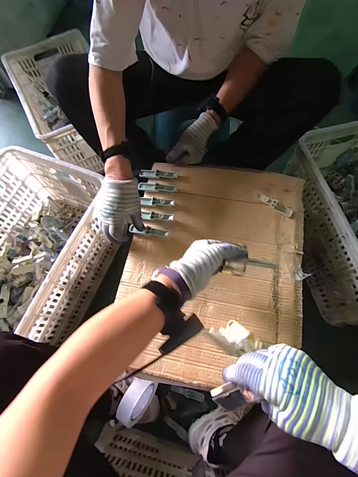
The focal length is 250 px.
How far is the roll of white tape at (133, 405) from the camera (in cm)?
55.9
